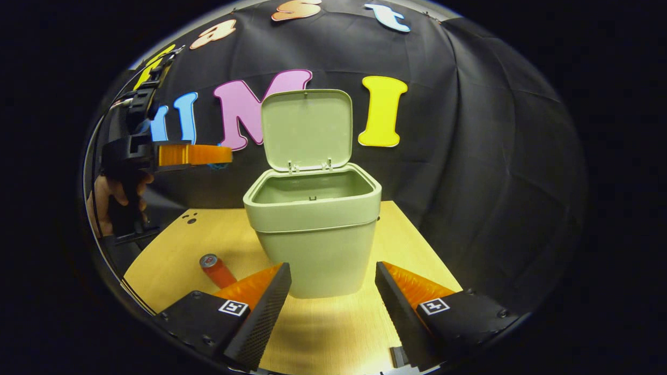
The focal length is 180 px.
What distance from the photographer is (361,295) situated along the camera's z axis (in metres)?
0.316

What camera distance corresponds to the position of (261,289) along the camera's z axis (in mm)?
88

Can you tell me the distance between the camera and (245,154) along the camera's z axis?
1.877ft

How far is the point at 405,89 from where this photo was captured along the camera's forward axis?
47.2 centimetres

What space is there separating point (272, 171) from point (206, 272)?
0.305 metres

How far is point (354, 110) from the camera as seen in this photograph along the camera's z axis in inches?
20.39

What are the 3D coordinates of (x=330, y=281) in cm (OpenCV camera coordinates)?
(-0.5, 20.4, 28.4)

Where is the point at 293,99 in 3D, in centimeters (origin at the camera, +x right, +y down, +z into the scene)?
(-8.0, -20.2, 29.9)

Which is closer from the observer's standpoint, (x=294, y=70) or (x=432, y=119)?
(x=294, y=70)

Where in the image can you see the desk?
[331,327]

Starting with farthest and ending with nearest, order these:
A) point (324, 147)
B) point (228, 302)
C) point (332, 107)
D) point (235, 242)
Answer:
point (235, 242), point (324, 147), point (332, 107), point (228, 302)

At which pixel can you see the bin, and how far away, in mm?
(315, 230), 223 mm

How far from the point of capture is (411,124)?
55.2 cm

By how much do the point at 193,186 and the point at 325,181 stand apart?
68.2 centimetres

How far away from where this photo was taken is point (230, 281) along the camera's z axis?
0.979 feet

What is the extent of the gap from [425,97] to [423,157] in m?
0.280

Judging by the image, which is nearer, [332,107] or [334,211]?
[334,211]

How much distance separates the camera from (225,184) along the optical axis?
638mm

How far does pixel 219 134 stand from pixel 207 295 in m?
0.643
